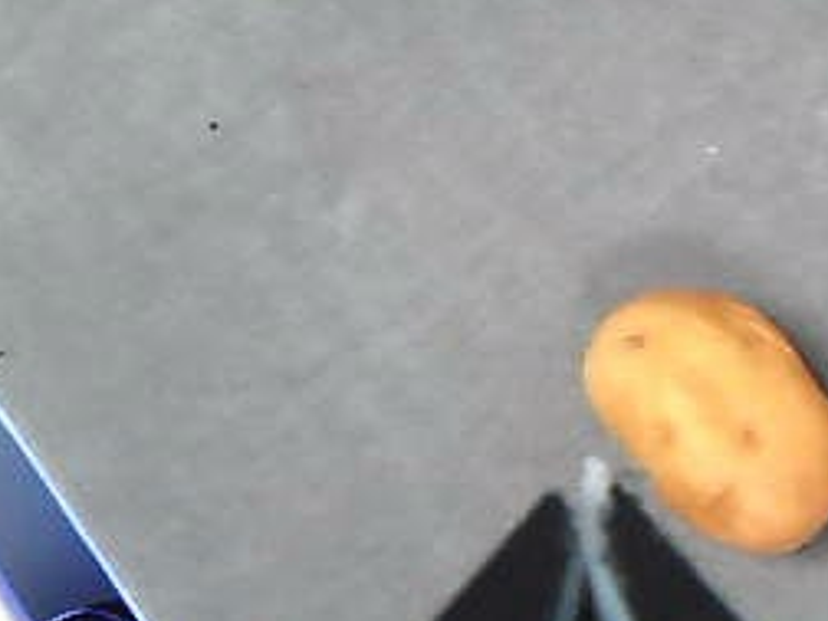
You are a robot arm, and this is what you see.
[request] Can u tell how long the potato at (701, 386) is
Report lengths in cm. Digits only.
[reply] 8.9
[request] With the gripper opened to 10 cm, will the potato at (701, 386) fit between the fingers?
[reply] Yes
